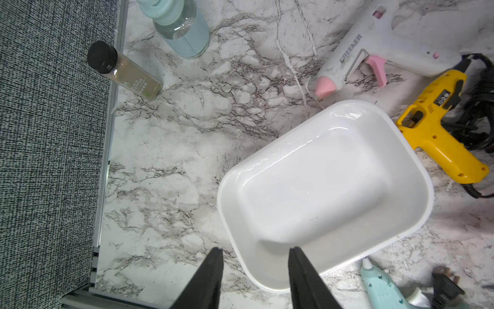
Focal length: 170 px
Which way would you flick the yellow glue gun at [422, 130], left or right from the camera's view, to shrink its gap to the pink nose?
Left.
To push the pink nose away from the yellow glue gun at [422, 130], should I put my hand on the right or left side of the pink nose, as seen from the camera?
Right.
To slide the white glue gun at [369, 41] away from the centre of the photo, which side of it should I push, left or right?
Left.
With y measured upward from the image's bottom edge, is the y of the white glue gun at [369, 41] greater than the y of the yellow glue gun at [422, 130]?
Yes.
